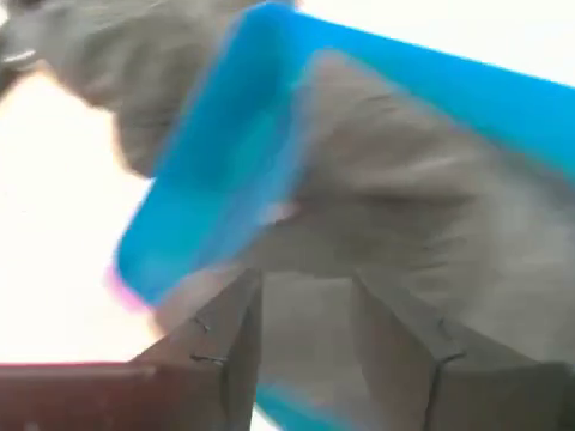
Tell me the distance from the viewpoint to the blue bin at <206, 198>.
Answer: Looks like 26.2 centimeters.
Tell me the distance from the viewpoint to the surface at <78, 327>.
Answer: Looks like 31.2 centimeters.
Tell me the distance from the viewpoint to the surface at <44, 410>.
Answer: Looks like 3.3 centimeters.
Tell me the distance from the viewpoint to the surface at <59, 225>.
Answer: Looks like 35.1 centimeters.
